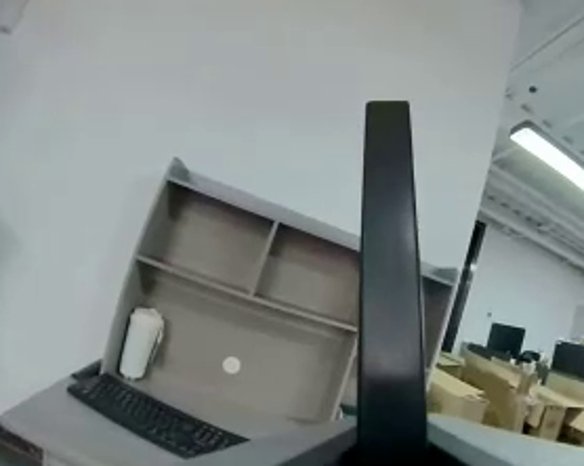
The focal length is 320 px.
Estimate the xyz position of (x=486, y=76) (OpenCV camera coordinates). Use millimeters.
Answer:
(784, -705, 1125)

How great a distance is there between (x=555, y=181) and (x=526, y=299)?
6.330 feet

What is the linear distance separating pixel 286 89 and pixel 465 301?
346.7cm

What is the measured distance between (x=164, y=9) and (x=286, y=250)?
0.97 m

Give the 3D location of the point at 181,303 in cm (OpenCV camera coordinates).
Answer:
(-32.7, 19.9, 94.2)

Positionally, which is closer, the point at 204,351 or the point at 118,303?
the point at 118,303

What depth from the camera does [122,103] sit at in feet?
3.31

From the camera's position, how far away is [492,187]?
3.08 meters

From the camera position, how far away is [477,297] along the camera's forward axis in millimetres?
3484

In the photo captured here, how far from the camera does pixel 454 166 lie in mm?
1060

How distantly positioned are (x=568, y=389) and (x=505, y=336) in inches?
45.74

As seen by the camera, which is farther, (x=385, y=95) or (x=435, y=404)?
(x=435, y=404)

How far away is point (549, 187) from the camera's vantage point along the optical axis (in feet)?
8.44

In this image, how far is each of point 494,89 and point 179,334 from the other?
4.944 feet

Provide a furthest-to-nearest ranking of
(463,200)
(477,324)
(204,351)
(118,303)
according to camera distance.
(477,324), (463,200), (204,351), (118,303)

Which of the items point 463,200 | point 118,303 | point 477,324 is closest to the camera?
point 118,303

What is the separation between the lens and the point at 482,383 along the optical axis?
1952 mm

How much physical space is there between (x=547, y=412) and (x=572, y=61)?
232.8cm

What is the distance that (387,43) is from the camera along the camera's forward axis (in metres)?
1.10

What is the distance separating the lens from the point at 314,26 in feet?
3.56

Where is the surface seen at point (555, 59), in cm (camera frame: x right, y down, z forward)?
(154.3, -116.5, 141.4)

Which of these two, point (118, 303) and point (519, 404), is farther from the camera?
point (519, 404)

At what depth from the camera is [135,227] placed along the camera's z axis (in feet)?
3.17
